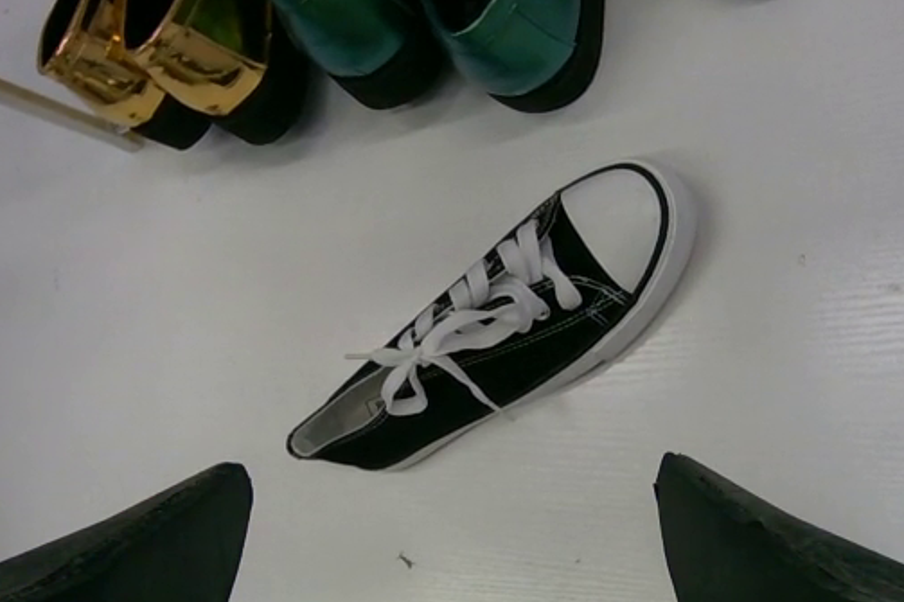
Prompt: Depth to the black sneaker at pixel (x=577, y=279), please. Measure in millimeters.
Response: 368 mm

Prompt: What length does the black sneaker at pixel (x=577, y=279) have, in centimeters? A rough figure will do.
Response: 24 cm

